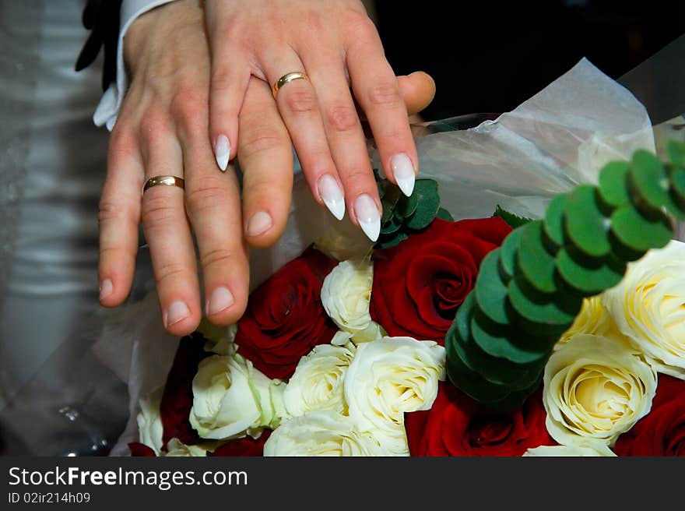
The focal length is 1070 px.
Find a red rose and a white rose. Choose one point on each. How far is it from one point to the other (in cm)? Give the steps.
Red rose: at (475, 427), depth ≈ 50.2 cm
White rose: at (321, 437), depth ≈ 51.1 cm
Difference across the image ≈ 7.3 cm
Depth difference = 51.1 - 50.2 = 0.9 cm
Distance = √(difference across the image² + depth difference²) = √(7.3² + 0.9²) = 7.4 cm
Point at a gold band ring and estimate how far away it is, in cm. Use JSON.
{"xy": [164, 181], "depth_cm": 63.8}
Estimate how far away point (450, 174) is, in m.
0.573
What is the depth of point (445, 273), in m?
0.531
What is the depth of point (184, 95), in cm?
66.6
